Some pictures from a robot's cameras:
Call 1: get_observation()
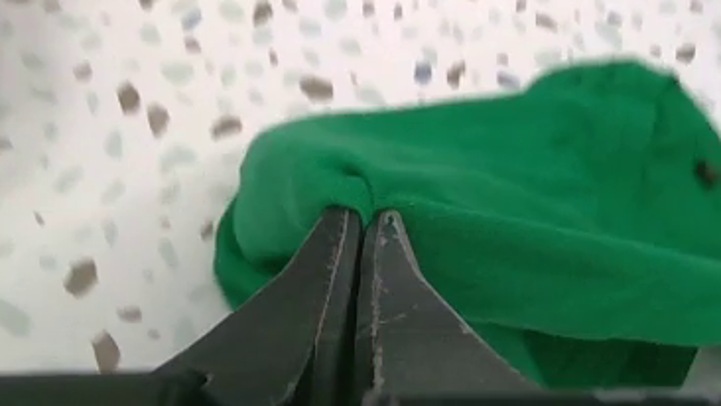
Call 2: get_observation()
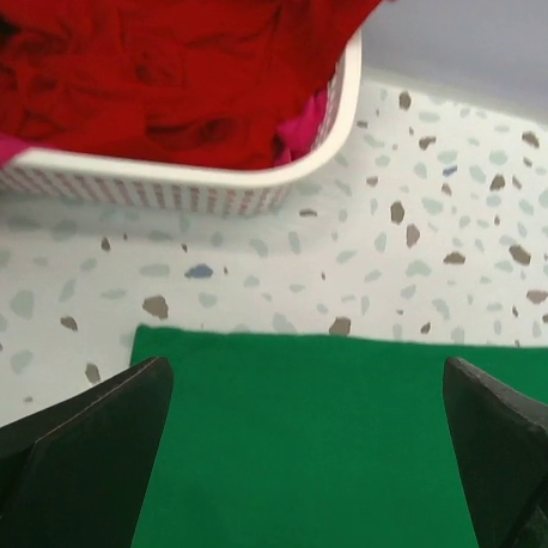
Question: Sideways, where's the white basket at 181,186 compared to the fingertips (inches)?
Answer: Left by 3.3 inches.

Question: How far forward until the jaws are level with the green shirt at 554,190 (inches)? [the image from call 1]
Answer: Approx. 6.8 inches.

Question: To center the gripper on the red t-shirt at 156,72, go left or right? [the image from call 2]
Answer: Left.

